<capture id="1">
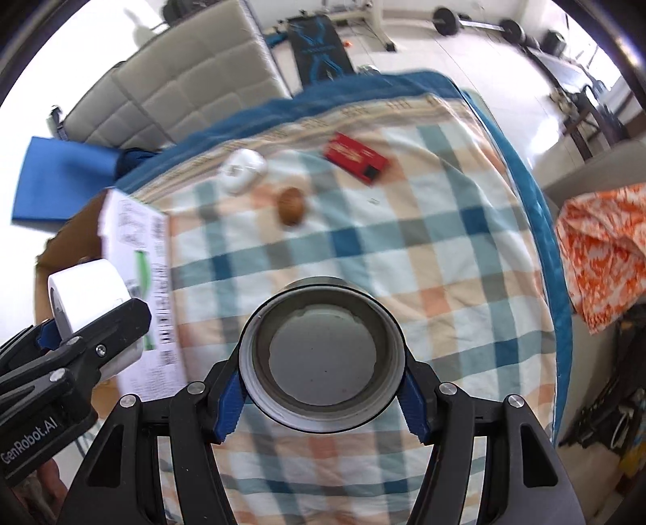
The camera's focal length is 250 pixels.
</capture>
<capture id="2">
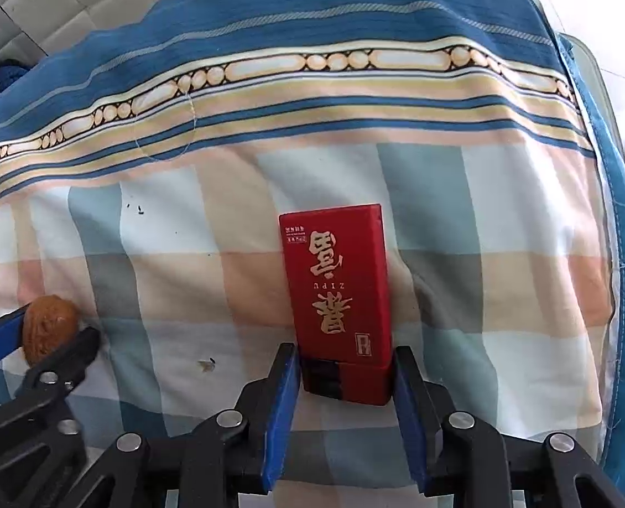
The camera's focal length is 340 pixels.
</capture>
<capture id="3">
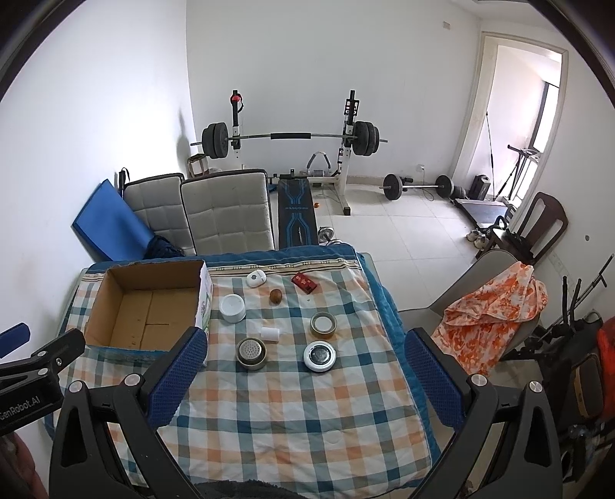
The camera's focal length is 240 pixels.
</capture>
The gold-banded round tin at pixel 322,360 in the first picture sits 9 cm from the camera.
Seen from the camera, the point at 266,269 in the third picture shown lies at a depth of 68 cm.
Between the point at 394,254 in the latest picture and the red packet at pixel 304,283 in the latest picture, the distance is 135 cm.
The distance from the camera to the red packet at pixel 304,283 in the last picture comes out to 65 cm.
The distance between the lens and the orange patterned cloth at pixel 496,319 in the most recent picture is 61 cm.
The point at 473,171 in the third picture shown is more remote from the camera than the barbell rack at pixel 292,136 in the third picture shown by 61 cm.
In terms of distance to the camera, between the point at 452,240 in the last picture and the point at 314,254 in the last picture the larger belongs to the point at 452,240 in the last picture.
